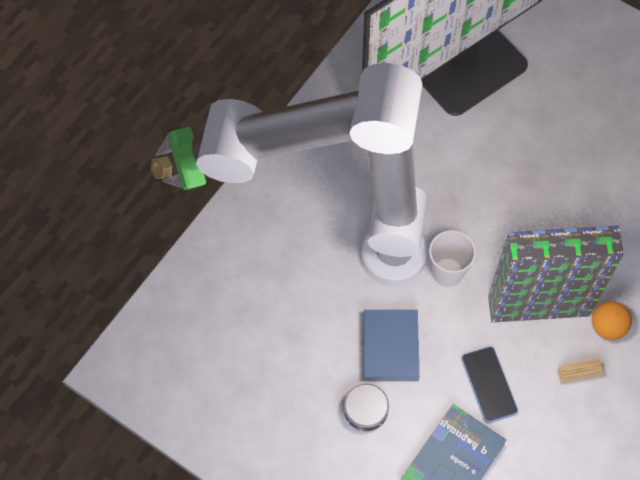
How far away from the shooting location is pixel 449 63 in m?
2.53

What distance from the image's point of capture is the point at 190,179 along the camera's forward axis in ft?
6.85

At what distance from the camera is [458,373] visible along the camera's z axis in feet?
7.39

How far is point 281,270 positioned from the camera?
234.5cm

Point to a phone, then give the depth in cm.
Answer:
(489,384), 223.4 cm

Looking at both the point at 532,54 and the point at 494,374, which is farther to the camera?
the point at 532,54

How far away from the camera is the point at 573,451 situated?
2.19 metres

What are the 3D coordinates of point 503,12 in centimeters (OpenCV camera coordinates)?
(37.8, -46.9, 242.4)

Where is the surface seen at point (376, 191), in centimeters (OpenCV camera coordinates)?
(9.9, -8.5, 205.4)

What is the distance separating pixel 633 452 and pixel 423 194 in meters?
0.62

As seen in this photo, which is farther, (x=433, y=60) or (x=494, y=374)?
(x=433, y=60)

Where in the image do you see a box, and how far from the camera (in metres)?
(391, 345), 2.246 metres

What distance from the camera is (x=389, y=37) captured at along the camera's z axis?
85.98 inches

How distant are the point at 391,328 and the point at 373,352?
0.06 metres

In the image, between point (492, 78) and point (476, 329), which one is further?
point (492, 78)

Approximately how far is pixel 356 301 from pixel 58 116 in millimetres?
1564

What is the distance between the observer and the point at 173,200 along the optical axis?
3.41 meters

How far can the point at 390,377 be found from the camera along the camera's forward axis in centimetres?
222.4

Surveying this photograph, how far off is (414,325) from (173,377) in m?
0.47
